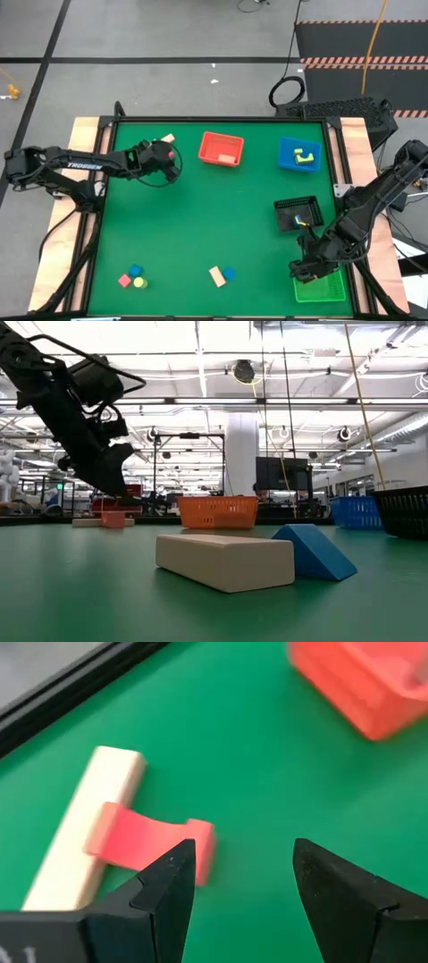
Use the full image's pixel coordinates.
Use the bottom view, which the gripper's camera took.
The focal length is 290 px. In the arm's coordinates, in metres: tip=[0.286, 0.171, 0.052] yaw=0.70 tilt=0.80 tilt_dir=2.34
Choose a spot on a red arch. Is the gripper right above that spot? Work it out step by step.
Red arch: at (152, 836)
Spot straight below the gripper: (242, 886)
Gap right in the image: about -0.051 m
Gap up in the image: about 0.026 m
Image right, in the arm's axes = (cos(yaw), sin(yaw)) = (cos(0.70), sin(0.70)) = (0.765, 0.644)
Image up, in the arm's axes = (-sin(yaw), cos(yaw)) = (-0.644, 0.765)
Move = gap right * image right + gap up * image up = -0.051 * (0.765, 0.644) + 0.026 * (-0.644, 0.765) = (-0.056, -0.013) m
Target = tip + move = (0.286, 0.171) + (-0.056, -0.013) = (0.230, 0.158) m
Length of the move = sqrt((-0.056)^2 + (-0.013)^2) = 0.057 m
Lined up (within 0.02 m)? 0.057 >= 0.02, so no
